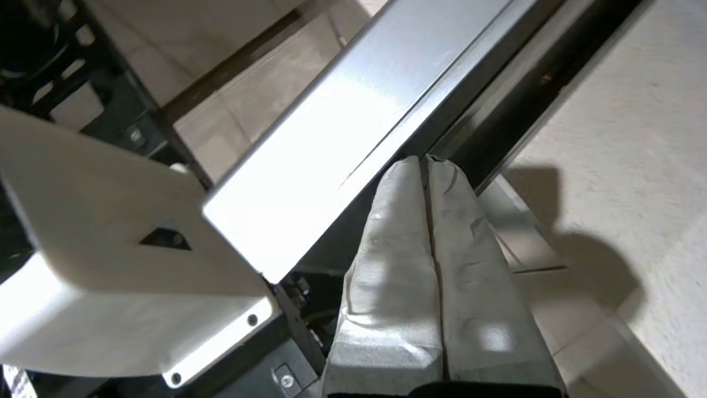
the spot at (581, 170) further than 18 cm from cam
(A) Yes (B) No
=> A
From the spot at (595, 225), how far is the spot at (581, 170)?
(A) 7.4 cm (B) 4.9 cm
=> B
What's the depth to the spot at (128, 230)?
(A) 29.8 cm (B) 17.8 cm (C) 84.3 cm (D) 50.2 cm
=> A
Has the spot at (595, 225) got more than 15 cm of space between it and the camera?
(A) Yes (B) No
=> A
